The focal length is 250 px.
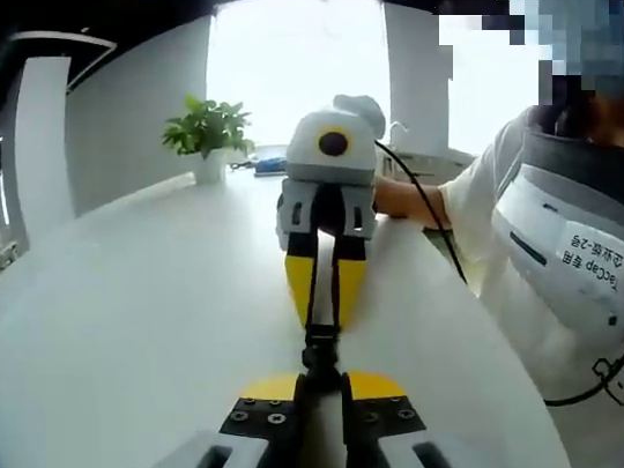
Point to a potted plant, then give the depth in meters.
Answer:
(208, 138), 0.832 meters

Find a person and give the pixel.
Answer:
(536, 247)

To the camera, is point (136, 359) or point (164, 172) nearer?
point (136, 359)

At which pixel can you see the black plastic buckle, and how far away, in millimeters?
(321, 351), 131 millimeters

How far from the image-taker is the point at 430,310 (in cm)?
17.5

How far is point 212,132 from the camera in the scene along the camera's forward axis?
837 millimetres

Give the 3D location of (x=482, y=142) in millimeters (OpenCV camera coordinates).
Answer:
(1739, -999, 1956)

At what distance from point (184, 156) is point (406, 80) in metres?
2.12

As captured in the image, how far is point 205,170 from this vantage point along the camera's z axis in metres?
0.88

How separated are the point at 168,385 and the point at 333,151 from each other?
8.21 inches

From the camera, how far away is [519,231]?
0.10m

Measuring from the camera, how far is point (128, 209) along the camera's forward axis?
634mm

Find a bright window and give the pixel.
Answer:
(294, 62)

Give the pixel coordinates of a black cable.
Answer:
[438, 222]

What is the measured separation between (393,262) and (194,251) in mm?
249

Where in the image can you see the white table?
(109, 317)

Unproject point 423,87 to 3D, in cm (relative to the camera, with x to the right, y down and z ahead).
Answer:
(106.8, -147.4, 190.9)

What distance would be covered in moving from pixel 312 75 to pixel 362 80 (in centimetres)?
47.7

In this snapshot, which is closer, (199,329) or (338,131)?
(199,329)

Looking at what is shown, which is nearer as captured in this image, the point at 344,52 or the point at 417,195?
the point at 417,195

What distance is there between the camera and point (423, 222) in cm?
37.8

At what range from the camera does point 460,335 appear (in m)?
0.14

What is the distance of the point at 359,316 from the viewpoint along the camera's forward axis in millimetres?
176
